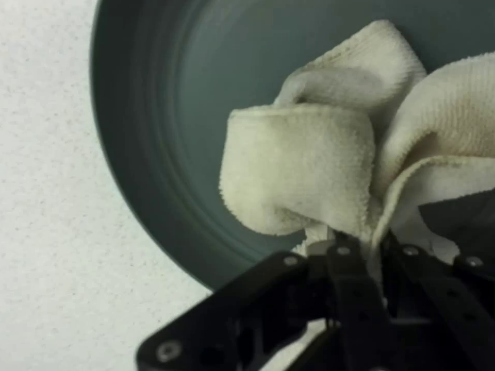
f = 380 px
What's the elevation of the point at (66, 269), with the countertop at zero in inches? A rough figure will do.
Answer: around 0 in
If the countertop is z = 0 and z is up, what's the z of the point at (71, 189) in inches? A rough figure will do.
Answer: around 0 in
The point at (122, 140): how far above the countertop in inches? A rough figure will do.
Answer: around 1 in
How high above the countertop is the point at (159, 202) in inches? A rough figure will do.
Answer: around 1 in
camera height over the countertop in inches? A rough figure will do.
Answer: around 9 in
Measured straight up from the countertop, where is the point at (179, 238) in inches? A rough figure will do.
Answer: around 1 in
